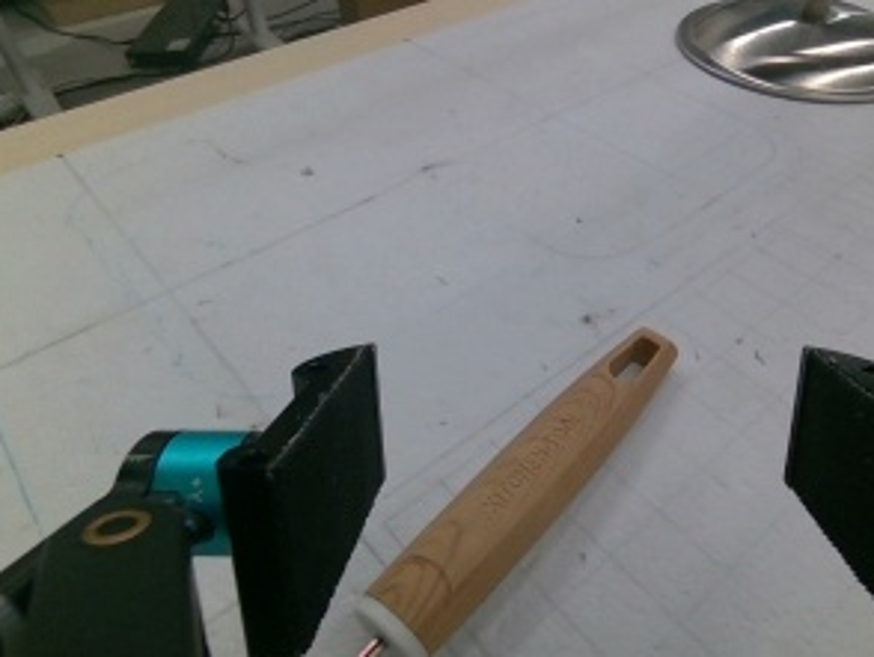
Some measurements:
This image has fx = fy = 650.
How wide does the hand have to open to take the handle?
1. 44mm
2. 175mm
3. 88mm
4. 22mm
4

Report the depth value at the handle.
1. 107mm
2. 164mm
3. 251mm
2

